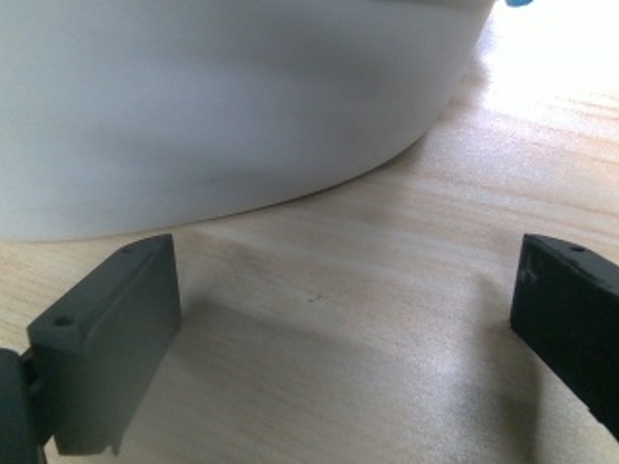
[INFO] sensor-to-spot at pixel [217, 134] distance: 4 inches
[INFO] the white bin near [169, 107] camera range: 4 inches
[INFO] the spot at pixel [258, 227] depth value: 5 inches
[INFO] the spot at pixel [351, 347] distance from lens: 4 inches
